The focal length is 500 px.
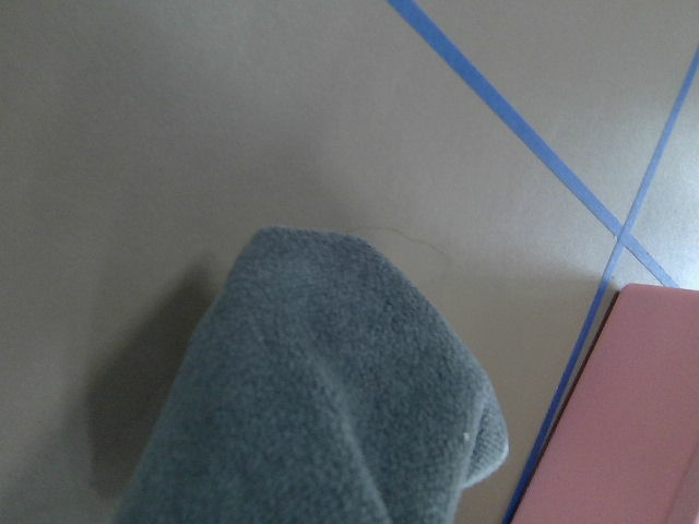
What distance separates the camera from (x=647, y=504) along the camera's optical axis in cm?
30.1

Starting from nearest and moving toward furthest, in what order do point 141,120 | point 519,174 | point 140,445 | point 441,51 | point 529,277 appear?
point 141,120 → point 140,445 → point 441,51 → point 519,174 → point 529,277

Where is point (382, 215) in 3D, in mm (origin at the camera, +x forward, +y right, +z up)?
(251, 16, 22)

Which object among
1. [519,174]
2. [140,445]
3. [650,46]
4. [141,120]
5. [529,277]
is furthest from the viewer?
[650,46]

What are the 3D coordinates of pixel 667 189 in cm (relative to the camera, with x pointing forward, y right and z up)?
(39.8, 25.1, 5.6)

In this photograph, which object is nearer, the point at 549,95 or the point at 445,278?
the point at 445,278

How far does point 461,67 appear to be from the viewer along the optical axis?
0.262 metres

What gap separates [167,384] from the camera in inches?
8.13

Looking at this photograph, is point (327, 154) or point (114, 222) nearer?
point (114, 222)

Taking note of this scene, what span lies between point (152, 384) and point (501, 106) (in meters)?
0.228

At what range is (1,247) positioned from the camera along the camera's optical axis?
16.8 centimetres

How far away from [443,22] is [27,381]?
0.240m

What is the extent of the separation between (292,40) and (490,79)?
0.392ft

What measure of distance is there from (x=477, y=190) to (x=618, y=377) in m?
0.182

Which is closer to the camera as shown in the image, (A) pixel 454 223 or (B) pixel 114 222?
(B) pixel 114 222

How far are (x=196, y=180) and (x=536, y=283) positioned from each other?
22.7 centimetres

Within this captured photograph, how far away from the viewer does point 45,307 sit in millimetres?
178

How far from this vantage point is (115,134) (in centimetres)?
18.1

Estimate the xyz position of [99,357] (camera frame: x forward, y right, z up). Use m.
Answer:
(0.191, -0.095, -0.037)

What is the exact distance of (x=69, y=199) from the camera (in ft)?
0.579

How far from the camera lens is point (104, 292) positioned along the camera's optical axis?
0.188m

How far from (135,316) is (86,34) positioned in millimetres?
102

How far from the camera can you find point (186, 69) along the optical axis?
190 millimetres
